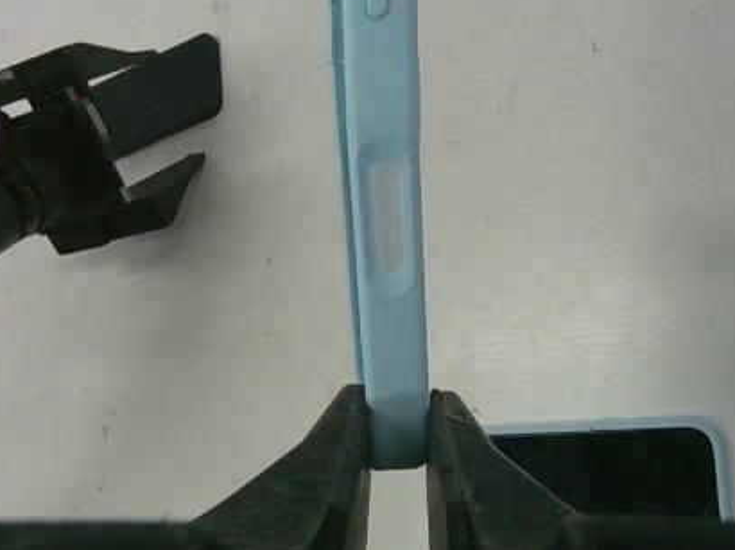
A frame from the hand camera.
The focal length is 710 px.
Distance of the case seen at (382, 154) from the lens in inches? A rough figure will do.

Seen from the camera, the case seen at (382, 154) lies at a depth of 5 inches.

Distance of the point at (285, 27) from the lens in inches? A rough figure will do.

Seen from the camera, the point at (285, 27) lies at a depth of 21 inches.

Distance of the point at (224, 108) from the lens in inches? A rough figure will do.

Seen from the camera, the point at (224, 108) lies at a depth of 22 inches.

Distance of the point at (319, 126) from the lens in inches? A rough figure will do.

Seen from the camera, the point at (319, 126) lies at a depth of 20 inches.

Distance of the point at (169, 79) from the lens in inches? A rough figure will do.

Seen from the camera, the point at (169, 79) lies at a depth of 23 inches.

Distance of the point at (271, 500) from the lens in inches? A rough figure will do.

Seen from the camera, the point at (271, 500) lies at a depth of 3 inches.

